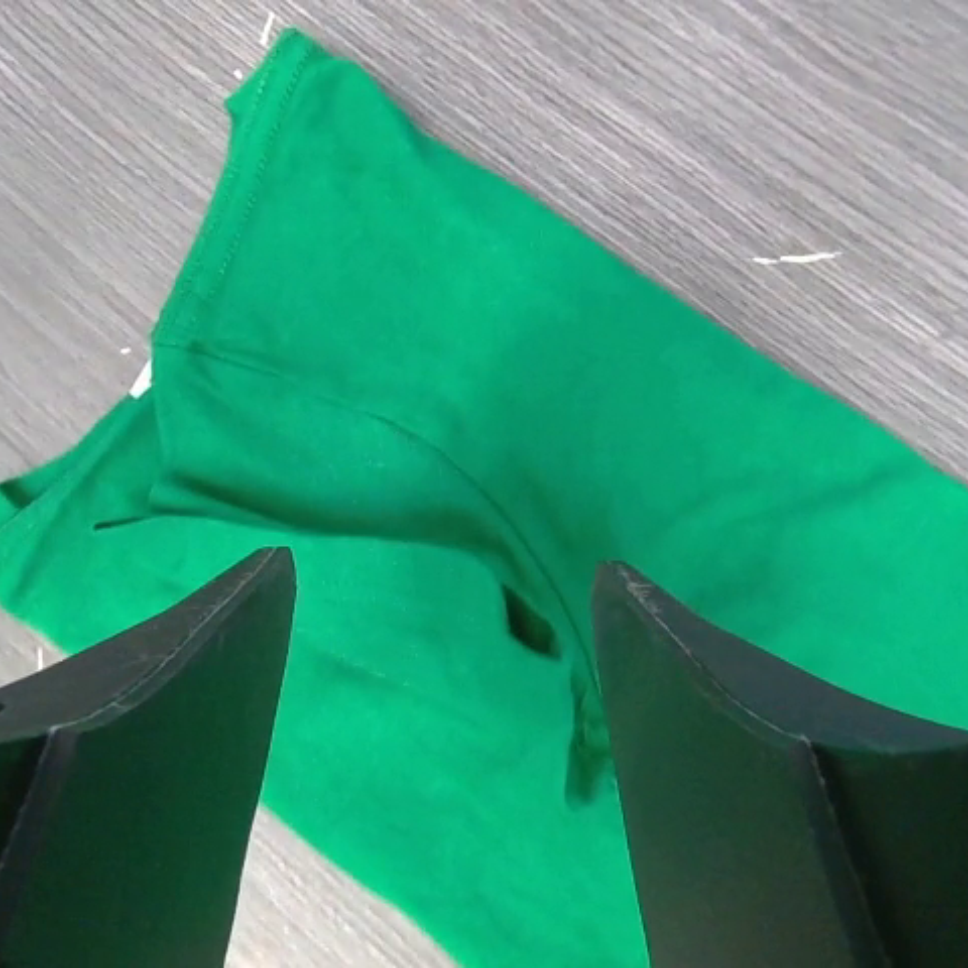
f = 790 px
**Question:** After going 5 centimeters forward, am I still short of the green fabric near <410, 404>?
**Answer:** yes

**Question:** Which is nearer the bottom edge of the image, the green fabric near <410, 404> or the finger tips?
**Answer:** the finger tips

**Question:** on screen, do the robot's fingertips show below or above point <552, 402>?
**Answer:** below

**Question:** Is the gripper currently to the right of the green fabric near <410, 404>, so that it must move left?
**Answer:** yes

